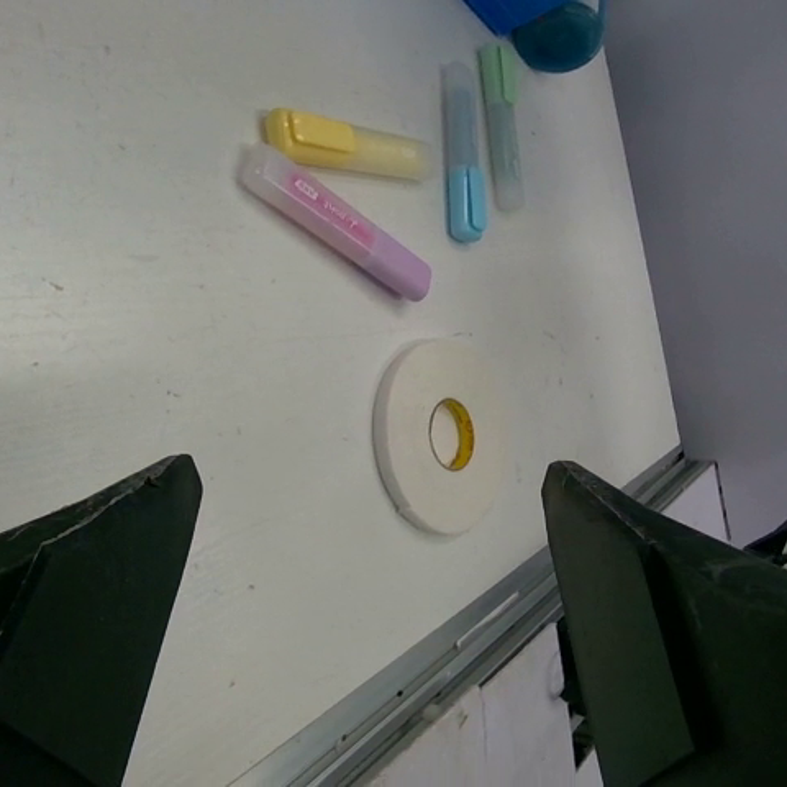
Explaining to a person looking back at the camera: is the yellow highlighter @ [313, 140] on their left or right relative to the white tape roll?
right
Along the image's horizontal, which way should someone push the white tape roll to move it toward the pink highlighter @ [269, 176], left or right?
left
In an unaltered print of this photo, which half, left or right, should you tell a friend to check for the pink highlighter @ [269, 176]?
left
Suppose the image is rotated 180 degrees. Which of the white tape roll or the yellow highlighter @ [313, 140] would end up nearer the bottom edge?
the yellow highlighter
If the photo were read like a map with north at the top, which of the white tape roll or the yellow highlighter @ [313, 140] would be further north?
the yellow highlighter
